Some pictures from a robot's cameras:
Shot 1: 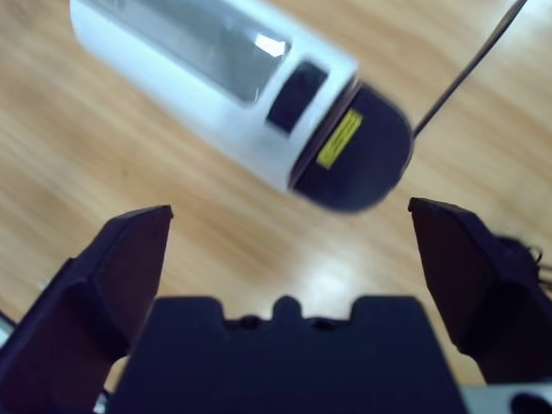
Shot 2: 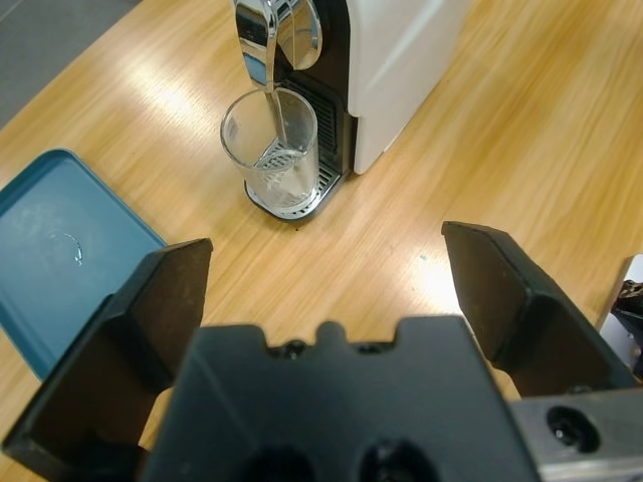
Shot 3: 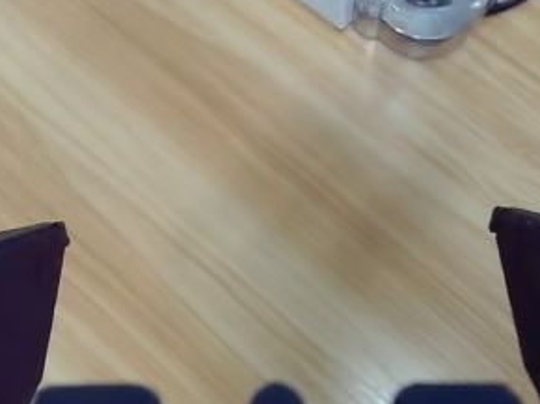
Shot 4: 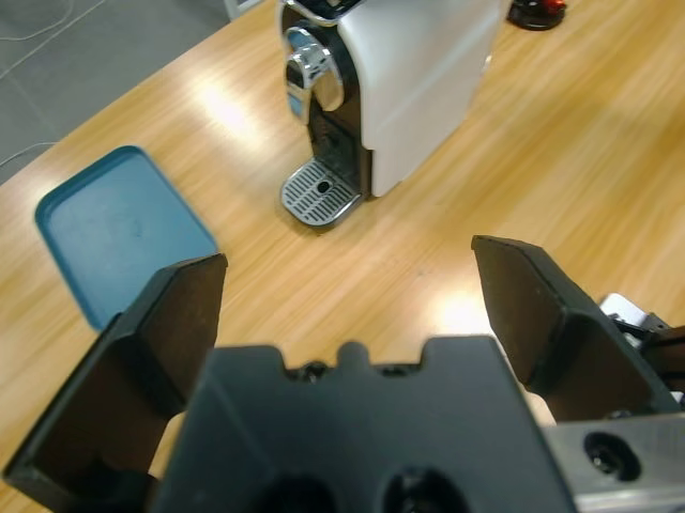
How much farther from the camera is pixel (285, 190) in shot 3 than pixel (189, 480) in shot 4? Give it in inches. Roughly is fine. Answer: 13 inches
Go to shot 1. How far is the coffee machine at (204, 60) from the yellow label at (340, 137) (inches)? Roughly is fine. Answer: approximately 4 inches
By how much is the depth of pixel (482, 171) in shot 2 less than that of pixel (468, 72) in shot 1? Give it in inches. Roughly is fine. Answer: 3 inches
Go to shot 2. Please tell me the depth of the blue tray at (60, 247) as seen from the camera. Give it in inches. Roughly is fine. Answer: approximately 12 inches
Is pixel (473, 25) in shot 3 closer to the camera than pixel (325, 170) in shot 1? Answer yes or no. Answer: no
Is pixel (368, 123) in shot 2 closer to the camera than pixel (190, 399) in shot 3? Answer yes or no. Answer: yes
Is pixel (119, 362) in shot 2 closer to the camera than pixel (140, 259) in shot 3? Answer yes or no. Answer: yes
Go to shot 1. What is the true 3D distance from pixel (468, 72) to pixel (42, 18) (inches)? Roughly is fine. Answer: approximately 23 inches
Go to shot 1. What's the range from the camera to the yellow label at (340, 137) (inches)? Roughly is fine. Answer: approximately 10 inches
